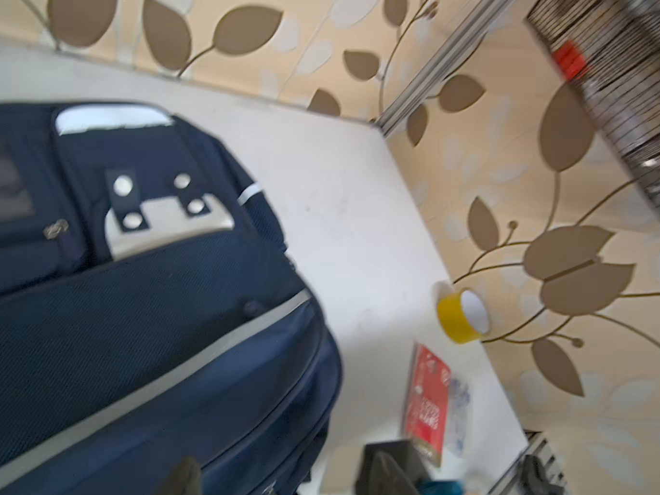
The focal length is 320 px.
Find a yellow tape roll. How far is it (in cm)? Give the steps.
Location: (460, 310)
Edges: (442, 326), (485, 307)
Apparent size = √((485 - 442)² + (326 - 307)²) = 47 px
Actual size ≈ 9.0 cm
Depth = focal length × actual size / apparent size = 320 × 9.0 / 47 = 61.3 cm
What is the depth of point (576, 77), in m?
0.465
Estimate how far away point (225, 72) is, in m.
0.550
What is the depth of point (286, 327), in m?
0.246
